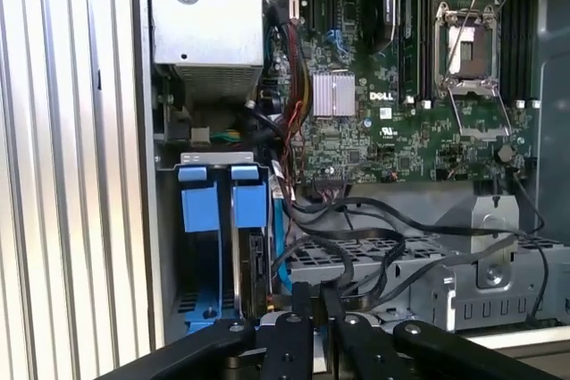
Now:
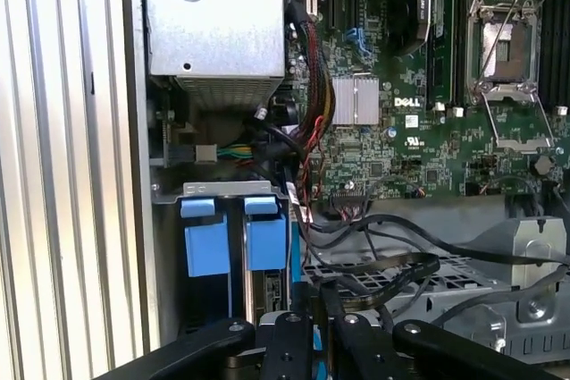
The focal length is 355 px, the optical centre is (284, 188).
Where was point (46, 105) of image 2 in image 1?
[58, 98]
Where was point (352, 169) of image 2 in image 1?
[332, 156]
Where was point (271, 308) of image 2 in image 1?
[254, 263]
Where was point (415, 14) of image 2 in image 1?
[382, 17]
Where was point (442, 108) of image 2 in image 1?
[412, 101]
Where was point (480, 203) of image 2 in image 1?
[449, 188]
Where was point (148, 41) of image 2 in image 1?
[153, 36]
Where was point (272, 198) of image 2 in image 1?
[255, 167]
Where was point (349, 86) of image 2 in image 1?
[328, 81]
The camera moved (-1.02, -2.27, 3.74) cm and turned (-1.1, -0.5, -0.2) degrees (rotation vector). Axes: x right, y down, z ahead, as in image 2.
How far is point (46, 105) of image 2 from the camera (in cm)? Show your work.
Match in image 1: (58, 98)
Lens distortion: small
With the camera's turn undone = (58, 98) rotated by (1.1, 0.5, 0.2) degrees = (62, 90)
Parallax in x = 62 − 46 = 16 px
Pixels from centre = 62 − 284 = -222 px
Depth = (focal length × move right − pixels from centre × move ahead) / parallax = (355 × (-1.02) − (-222) × 3.74) / 16 = (-362.1 − (-830.28)) / 16 = 468.18 / 16 = 29.3 cm
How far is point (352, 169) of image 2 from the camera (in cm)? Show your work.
Match in image 1: (332, 156)
Lens distortion: small
With the camera's turn undone = (332, 156) rotated by (1.1, 0.5, 0.2) degrees = (335, 149)
Parallax in y = 149 − 169 = -20 px
Pixels from centre = 149 − 188 = -39 px
Depth = (focal length × move down − pixels from centre × move ahead) / parallax = (355 × (-2.27) − (-39) × 3.74) / (-20) = (-805.85 − (-145.86)) / (-20) = -659.99 / (-20) = 33.0 cm
